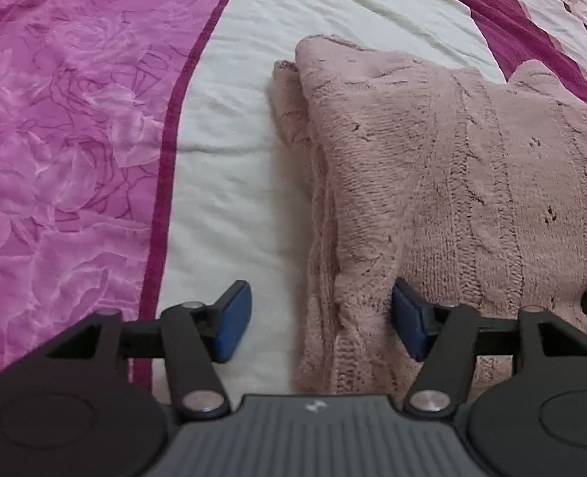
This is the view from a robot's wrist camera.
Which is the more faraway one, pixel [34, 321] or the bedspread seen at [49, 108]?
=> the bedspread seen at [49, 108]
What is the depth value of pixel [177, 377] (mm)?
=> about 70 mm
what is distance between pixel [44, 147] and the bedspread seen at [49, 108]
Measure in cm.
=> about 3.3 cm
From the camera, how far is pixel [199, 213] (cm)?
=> about 18.5 cm
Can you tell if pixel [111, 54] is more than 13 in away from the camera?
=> no
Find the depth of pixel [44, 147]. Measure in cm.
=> about 18.0 cm
